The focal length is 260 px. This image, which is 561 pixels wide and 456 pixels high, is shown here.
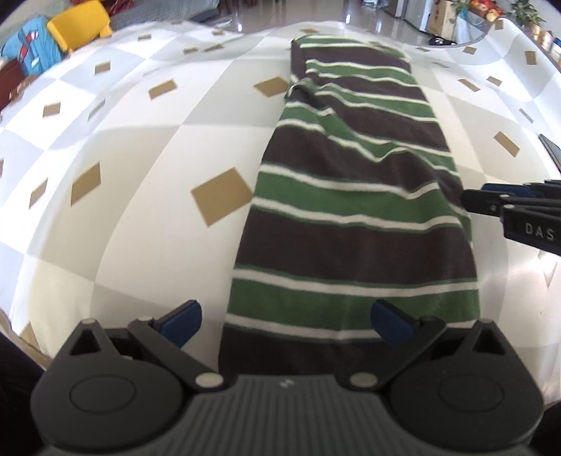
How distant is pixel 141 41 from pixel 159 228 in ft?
2.369

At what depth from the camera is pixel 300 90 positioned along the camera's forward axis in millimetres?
221

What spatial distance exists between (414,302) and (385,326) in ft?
0.164

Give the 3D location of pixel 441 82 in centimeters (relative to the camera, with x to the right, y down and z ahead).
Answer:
(27.3, -28.0, 33.6)

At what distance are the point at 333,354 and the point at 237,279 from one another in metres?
0.074

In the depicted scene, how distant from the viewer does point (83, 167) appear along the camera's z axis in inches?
9.20

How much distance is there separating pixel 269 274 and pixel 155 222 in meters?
0.106

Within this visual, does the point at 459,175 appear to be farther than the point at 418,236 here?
Yes

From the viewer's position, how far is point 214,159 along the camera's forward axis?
22.4cm

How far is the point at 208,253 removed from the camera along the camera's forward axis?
17.6cm

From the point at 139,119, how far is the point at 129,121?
0.016 metres

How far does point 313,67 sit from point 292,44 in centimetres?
7.9

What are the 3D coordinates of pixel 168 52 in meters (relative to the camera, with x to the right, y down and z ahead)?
(-0.327, -0.525, 0.530)

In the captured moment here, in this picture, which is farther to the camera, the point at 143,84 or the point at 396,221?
the point at 143,84

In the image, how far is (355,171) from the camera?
0.622 ft

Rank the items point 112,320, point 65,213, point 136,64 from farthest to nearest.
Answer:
point 136,64, point 65,213, point 112,320

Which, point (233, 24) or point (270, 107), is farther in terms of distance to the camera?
point (233, 24)

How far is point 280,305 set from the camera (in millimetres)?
152

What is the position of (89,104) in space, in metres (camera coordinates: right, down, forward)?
(-0.424, -0.298, 0.385)

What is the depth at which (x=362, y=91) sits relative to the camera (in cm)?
25.6

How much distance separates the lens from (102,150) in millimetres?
245

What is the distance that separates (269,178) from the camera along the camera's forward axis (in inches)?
7.08

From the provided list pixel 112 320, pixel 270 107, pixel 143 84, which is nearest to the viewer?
pixel 112 320
